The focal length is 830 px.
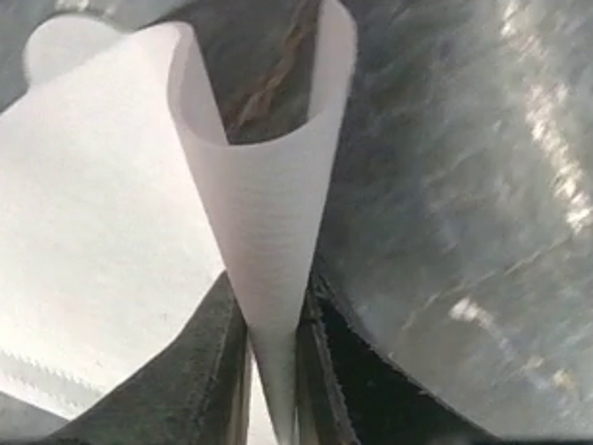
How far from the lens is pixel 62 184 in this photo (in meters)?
0.143

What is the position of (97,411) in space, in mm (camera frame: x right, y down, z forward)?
(-21, 19, 87)

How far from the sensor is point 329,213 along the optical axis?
0.479 ft

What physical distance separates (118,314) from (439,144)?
66 mm

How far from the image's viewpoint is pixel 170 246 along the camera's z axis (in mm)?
146

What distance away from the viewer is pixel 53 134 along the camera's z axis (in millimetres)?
140

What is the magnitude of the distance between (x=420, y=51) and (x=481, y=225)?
0.034 meters

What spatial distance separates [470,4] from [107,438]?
8.3 cm

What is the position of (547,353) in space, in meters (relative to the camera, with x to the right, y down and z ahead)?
(0.047, 0.024, 0.159)

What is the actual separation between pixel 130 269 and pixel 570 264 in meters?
0.078

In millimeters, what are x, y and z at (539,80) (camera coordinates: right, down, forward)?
(38, -22, 130)

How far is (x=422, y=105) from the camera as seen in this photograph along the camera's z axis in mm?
134

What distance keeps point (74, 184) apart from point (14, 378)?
1.97 inches

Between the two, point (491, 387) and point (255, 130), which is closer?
point (255, 130)

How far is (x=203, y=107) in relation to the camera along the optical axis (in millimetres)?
135

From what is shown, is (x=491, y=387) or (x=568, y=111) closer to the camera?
(x=568, y=111)

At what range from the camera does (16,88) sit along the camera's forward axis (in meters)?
0.138

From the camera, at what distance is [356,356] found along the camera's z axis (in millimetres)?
103

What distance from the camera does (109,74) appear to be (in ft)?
0.439

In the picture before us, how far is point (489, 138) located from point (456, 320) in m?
0.038
